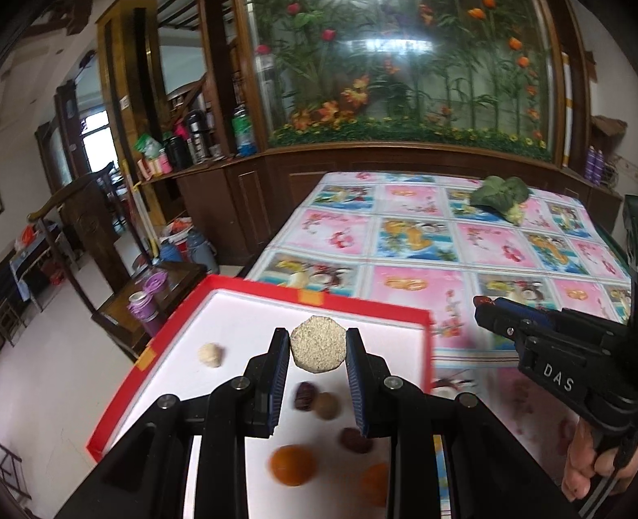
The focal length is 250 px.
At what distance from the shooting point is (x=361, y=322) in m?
0.256

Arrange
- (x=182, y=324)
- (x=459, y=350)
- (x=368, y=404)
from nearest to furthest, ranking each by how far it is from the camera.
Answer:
(x=368, y=404), (x=459, y=350), (x=182, y=324)

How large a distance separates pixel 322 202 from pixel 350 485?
48.9cm

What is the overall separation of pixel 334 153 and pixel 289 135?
308 mm

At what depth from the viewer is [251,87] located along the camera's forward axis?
1150 millimetres

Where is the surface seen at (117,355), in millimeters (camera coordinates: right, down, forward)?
(-1242, 573, 1091)

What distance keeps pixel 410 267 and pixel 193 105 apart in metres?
2.012

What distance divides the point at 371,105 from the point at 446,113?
0.413 m

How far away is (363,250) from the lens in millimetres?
376

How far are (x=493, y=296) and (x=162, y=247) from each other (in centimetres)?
173.6

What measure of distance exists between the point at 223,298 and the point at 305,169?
120.7 cm

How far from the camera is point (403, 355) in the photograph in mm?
218

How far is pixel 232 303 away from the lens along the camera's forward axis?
11.46 inches

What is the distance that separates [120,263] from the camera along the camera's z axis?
2.671 ft

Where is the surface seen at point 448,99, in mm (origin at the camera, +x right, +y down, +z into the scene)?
(686, -863, 1012)

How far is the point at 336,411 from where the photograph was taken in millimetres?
170

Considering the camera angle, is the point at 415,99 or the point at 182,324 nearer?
the point at 182,324

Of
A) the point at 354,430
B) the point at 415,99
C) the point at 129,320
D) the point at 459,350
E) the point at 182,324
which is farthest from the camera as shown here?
the point at 415,99

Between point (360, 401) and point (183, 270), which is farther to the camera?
point (183, 270)

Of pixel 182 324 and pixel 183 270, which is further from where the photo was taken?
pixel 183 270

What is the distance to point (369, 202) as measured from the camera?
51.7 cm

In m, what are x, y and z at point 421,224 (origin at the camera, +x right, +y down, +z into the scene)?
(0.185, -0.064, 0.425)

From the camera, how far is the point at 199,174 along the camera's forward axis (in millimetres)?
1356
